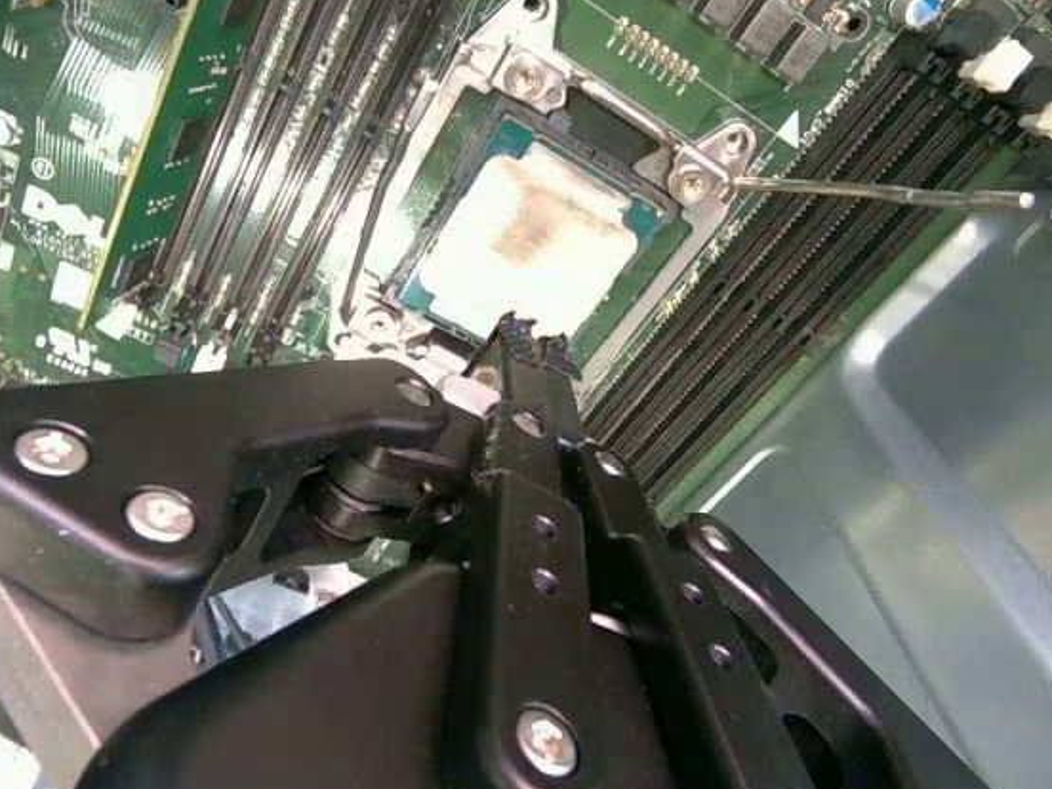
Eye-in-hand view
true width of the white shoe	not in the image
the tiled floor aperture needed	can't see any tiled floor
